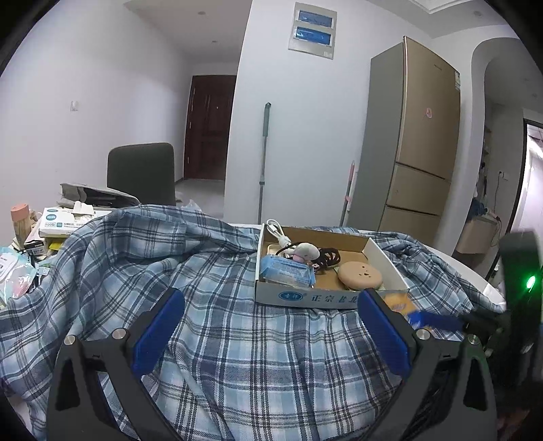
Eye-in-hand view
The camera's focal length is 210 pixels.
### Compute the depth of the blue tissue packet @ x=287, y=269 in camera coordinates.
Approximately 300 mm.

### Is the distance from the camera to the box @ x=306, y=298 greater than the distance to the fridge @ x=417, y=146? (Y/N)
N.

### Estimate how far from the lens the dark chair @ x=142, y=176 is.
Approximately 836 mm.

### So which is further, the mop @ x=263, y=163 or the pink plush toy @ x=307, y=250?
The mop.

### depth from camera for the point at x=222, y=107
Approximately 3377 mm.

### From this vantage point, how far off is the point at x=296, y=280?
Approximately 297 mm.

